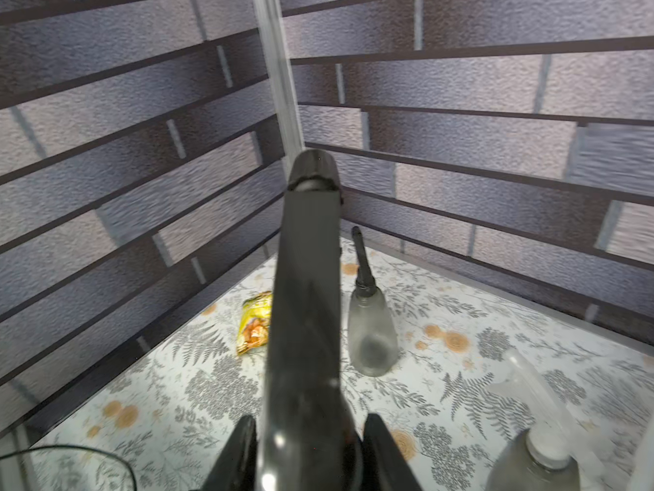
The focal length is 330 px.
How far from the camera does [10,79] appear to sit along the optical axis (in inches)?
16.56

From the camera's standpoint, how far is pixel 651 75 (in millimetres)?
412

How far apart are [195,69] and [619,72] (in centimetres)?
64.6

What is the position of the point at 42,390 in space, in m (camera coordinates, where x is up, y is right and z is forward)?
(-0.240, -0.509, 0.555)

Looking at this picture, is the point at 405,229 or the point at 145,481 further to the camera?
the point at 405,229

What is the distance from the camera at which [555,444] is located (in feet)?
0.94

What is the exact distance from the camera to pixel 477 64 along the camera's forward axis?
515mm

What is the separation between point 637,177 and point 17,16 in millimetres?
848

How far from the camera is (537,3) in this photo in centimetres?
44.1

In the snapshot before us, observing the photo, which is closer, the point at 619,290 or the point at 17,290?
the point at 17,290

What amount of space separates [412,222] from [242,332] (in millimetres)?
420

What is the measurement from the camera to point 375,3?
560mm

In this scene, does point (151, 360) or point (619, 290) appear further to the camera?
point (151, 360)

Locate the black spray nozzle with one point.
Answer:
(305,280)

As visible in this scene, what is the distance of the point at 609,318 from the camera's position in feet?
1.89

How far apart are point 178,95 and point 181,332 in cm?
43.5

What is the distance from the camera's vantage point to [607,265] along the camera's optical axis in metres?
0.54

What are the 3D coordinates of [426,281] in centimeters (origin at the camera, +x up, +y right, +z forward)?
(-6.9, 20.2, 69.1)
